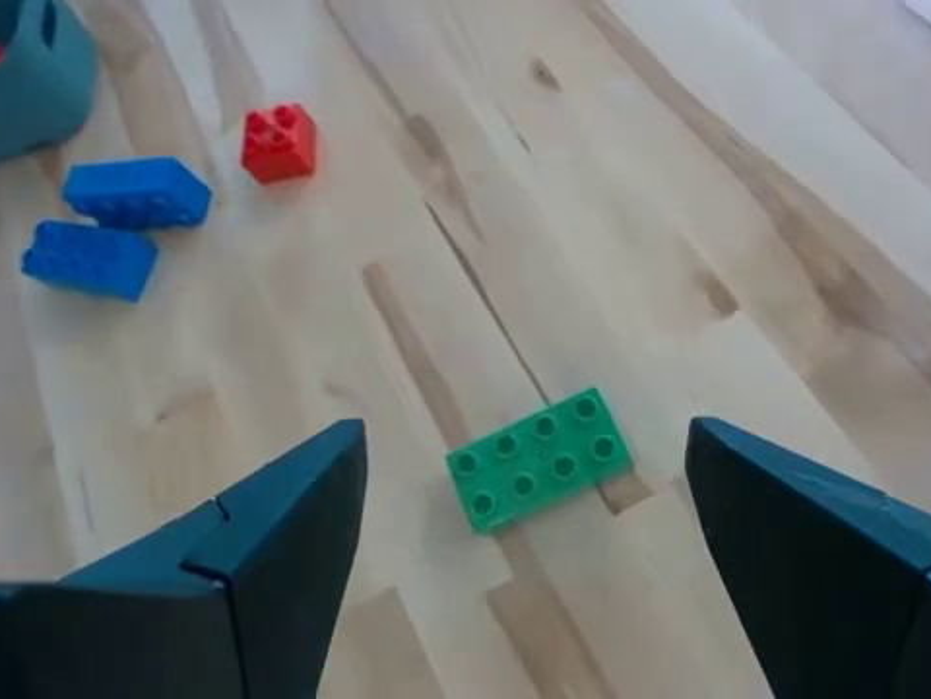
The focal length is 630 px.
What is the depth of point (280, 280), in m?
0.31
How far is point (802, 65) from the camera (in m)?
0.28
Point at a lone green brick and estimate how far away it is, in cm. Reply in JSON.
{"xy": [542, 461], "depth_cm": 23.0}
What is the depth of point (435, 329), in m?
0.28
